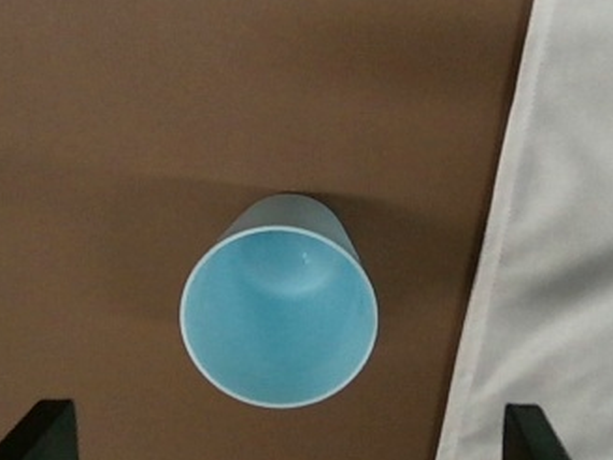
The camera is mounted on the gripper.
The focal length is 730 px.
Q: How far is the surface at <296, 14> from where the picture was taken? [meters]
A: ~0.329 meters.
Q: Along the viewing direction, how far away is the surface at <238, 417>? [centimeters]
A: ~39.7 centimeters.
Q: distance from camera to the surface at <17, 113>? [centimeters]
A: ~34.6 centimeters.
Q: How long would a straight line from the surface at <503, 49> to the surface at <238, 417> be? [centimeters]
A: ~23.4 centimeters.
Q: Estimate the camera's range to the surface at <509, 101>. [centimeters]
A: ~34.1 centimeters.
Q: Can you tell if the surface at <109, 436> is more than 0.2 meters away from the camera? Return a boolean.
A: True
